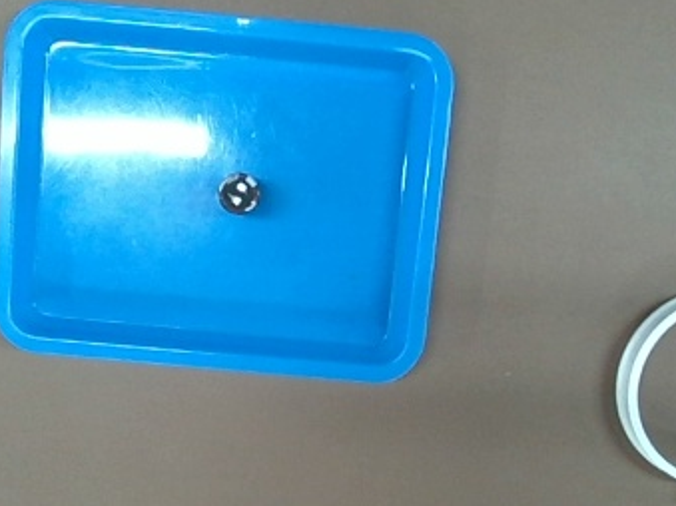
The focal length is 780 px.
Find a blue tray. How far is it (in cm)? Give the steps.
Pixel: (224, 182)
Edge pixels: (1, 172), (438, 211)
Size in pixels = √((438 - 1)² + (211 - 172)²) = 439 px
Actual size ≈ 33.4 cm
Depth = focal length × actual size / size in pixels = 780 × 33.4 / 439 = 59.3 cm
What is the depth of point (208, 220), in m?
0.612
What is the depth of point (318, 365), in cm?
60.5
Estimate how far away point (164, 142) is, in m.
0.604
